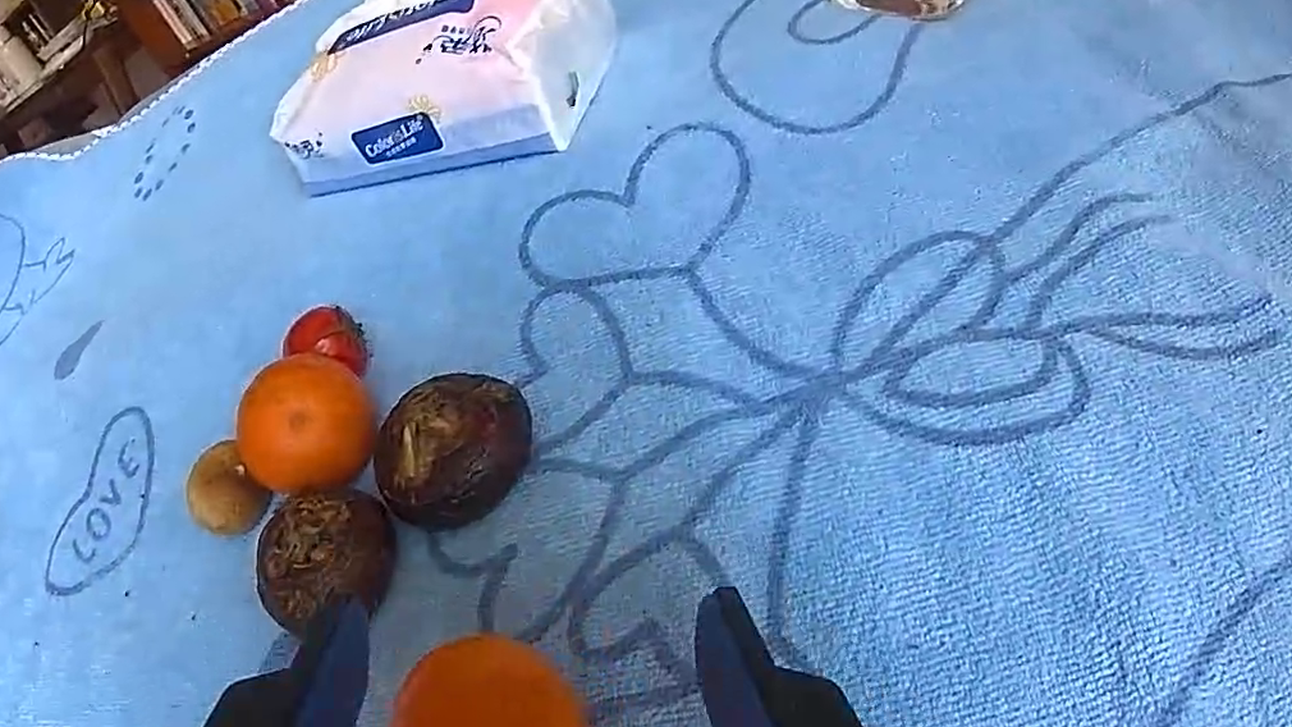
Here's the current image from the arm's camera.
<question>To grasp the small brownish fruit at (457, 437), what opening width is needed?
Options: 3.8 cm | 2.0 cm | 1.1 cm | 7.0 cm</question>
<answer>3.8 cm</answer>
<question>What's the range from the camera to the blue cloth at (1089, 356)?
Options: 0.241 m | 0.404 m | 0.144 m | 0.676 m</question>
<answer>0.144 m</answer>
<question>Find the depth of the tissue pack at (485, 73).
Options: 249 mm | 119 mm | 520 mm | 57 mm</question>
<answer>249 mm</answer>
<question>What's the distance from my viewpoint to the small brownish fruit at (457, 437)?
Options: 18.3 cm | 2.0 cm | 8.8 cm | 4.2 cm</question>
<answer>18.3 cm</answer>
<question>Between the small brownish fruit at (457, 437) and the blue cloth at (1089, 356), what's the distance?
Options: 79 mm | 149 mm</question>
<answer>149 mm</answer>
